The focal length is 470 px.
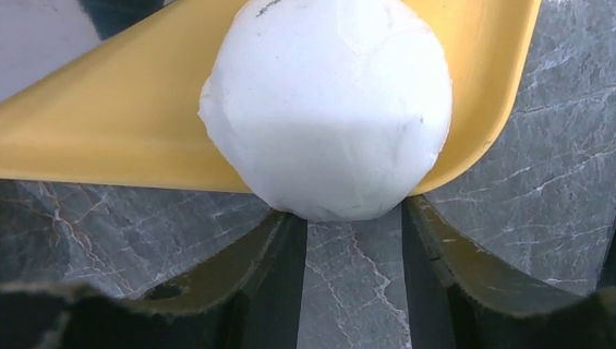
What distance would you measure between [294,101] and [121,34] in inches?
2.11

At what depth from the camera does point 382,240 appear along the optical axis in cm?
16.1

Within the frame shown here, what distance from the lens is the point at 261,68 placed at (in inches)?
4.13

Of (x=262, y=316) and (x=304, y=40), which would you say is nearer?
(x=262, y=316)

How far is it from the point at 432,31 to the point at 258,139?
4.9 cm

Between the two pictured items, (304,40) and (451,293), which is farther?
(304,40)

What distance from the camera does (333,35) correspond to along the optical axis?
0.10 metres

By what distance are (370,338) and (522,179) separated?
0.09m

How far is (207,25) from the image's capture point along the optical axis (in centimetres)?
12.2

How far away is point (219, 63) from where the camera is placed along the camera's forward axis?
111 millimetres

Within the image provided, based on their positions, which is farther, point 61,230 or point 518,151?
point 61,230

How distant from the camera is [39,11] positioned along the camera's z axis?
118 mm

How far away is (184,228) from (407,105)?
0.09 m

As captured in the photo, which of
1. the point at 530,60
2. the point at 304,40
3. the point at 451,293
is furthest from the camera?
the point at 530,60

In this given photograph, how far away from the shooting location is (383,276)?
6.71 inches

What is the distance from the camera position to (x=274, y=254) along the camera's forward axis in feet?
0.31

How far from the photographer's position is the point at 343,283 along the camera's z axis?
173 millimetres

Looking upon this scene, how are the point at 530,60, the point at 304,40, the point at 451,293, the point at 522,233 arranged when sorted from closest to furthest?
the point at 451,293 < the point at 304,40 < the point at 530,60 < the point at 522,233

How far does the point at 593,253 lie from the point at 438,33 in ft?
0.34

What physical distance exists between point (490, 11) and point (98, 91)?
107 mm

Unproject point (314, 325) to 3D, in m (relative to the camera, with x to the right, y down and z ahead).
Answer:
(0.003, 0.058, 0.186)

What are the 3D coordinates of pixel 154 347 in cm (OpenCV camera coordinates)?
(-1.5, 1.6, 4.8)

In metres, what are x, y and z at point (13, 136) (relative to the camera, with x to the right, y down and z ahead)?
(-0.084, -0.011, 0.145)
